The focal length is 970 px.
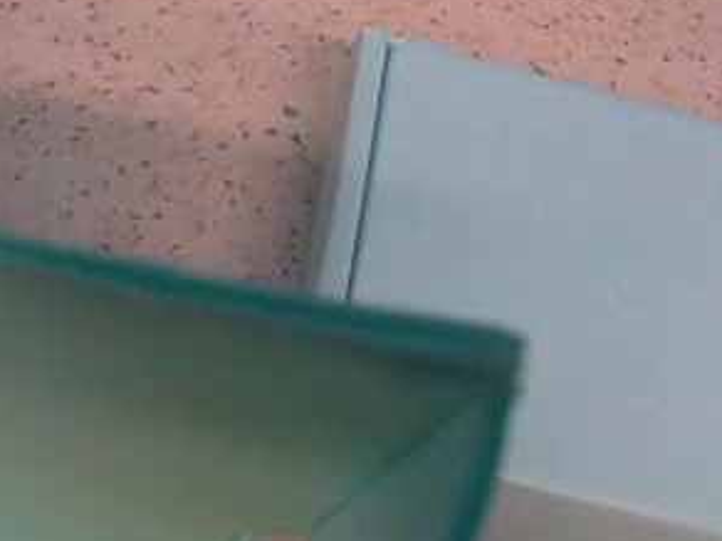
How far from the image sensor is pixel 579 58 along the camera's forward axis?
0.305 meters

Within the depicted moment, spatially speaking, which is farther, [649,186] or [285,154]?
[285,154]

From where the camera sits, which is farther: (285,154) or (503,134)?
(285,154)

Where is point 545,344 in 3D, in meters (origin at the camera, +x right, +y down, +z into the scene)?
(0.035, 0.015, 0.198)

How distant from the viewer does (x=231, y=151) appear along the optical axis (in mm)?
254

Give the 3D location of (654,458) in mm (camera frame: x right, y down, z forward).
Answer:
(54, 36, 192)

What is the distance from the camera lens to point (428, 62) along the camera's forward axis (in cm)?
23.0

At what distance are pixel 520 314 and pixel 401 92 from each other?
5.8cm

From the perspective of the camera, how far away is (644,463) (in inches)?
7.50

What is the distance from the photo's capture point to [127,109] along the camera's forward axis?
0.828ft

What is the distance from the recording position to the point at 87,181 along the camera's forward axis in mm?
238

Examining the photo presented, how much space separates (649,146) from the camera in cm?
23.2

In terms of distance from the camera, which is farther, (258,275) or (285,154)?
(285,154)

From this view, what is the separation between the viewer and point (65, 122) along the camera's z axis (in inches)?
9.66

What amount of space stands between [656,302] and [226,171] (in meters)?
0.108

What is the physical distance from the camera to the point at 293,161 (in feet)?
0.846

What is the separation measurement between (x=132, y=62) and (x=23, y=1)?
0.120ft

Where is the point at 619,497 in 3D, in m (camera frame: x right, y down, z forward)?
(0.047, 0.042, 0.186)

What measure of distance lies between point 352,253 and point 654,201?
71mm

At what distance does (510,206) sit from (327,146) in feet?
0.219

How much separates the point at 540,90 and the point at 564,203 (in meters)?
0.031
